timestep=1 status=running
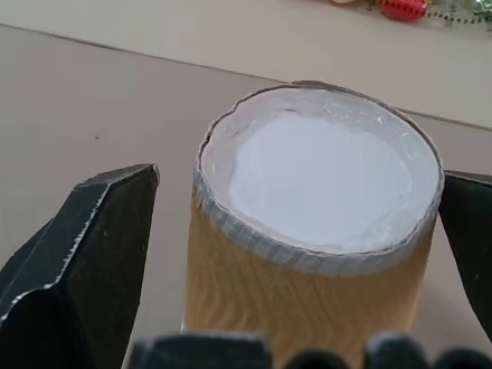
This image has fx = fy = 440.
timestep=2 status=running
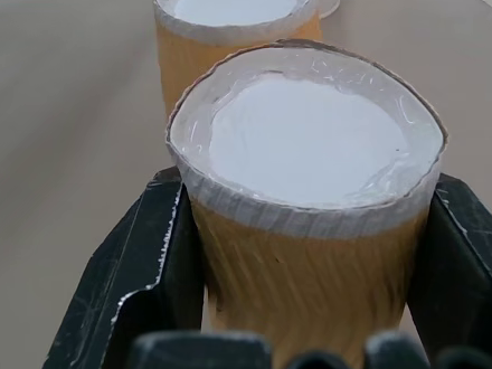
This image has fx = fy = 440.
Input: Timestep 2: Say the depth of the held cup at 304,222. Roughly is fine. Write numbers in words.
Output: sixty-four millimetres
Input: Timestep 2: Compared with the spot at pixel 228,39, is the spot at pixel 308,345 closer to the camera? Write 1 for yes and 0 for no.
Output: 1
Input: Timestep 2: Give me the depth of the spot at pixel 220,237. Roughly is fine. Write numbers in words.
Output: seventy-two millimetres
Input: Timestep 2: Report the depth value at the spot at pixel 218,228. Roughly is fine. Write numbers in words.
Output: seventy-two millimetres
